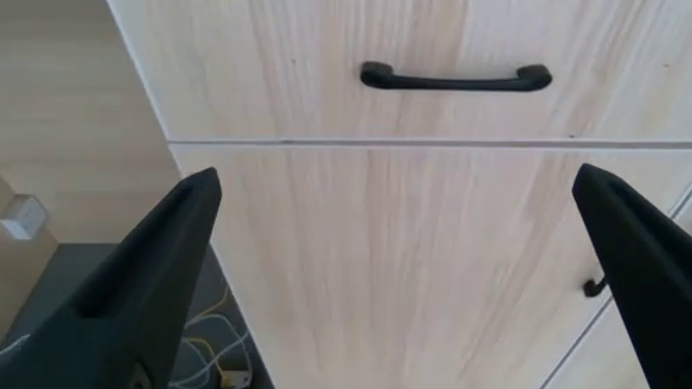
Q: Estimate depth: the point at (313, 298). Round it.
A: approximately 58 centimeters
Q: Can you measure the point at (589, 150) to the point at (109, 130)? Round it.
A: approximately 101 centimeters
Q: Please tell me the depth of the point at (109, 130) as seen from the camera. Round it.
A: approximately 107 centimeters
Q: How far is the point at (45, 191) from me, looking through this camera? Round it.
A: approximately 123 centimeters
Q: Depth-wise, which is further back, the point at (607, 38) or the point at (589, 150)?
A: the point at (589, 150)
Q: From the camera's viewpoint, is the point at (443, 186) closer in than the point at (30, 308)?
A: yep
